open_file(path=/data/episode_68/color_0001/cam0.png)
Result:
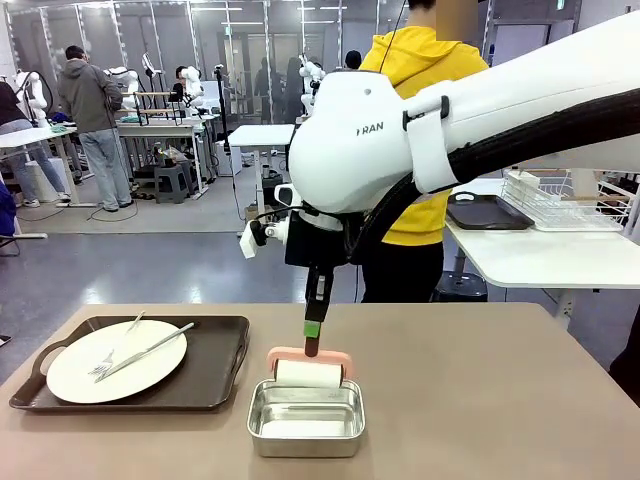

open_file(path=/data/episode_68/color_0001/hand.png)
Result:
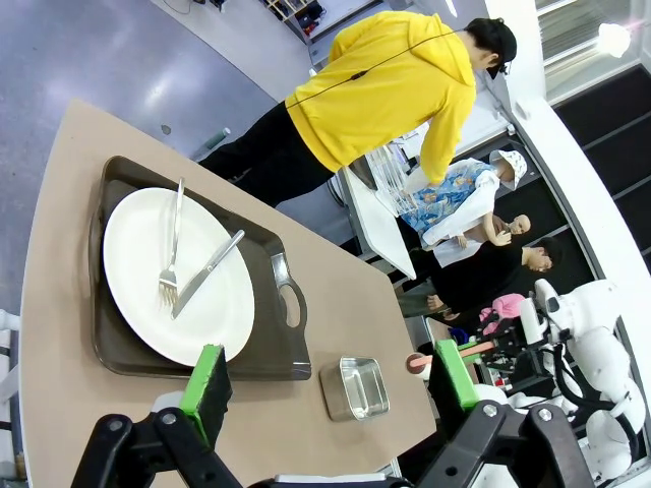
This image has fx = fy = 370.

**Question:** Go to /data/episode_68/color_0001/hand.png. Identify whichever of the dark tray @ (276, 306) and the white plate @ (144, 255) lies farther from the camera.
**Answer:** The dark tray

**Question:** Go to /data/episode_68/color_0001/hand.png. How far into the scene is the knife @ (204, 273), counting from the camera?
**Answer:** Approx. 0.502 m

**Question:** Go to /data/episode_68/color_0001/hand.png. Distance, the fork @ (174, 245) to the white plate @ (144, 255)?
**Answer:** Approx. 0.050 m

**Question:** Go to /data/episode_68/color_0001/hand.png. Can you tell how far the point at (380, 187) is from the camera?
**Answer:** Approx. 2.020 m

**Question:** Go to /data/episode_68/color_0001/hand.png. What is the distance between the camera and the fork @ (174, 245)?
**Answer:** Approx. 0.463 m

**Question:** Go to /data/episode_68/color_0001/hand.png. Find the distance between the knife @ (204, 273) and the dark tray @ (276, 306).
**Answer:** Approx. 0.182 m

